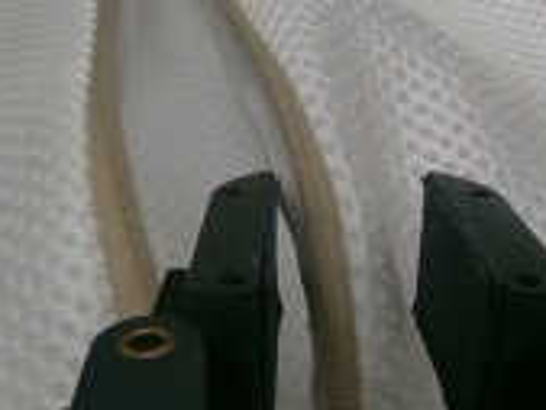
Question: depth of point (x=179, y=369)
Answer in a sentence.
Answer: Point (x=179, y=369) sits 6.7 cm from the camera.

Question: what is distance of point (x=21, y=269) to the camera
Answer in a sentence.
Answer: Relative to the camera, point (x=21, y=269) sits at a depth of 12.8 cm.

Question: What is the depth value of point (x=525, y=133)? Answer in a sentence.
Answer: Looking through the camera, point (x=525, y=133) is about 14.7 cm away.

Question: Estimate depth: point (x=460, y=79). Answer in a sentence.
Answer: The distance from the camera to point (x=460, y=79) is 12.9 cm.

Question: Checking: how far is point (x=179, y=369) from point (x=21, y=269)? Answer in a sentence.
Answer: Measured point to point, point (x=179, y=369) and point (x=21, y=269) are 7.1 cm apart.

Question: What is the distance between the camera and point (x=156, y=185)? Answer in a sentence.
Answer: From where the picture was taken, point (x=156, y=185) is about 14.0 cm away.

Question: Has point (x=518, y=221) got more than 14 cm of space between it and the camera? Reply YES or NO.
Answer: NO

Question: What is the distance between point (x=153, y=59) and point (x=518, y=221), measured point to point? Answer in a sentence.
Answer: The estimated distance from point (x=518, y=221) to point (x=153, y=59) is 10.2 cm.

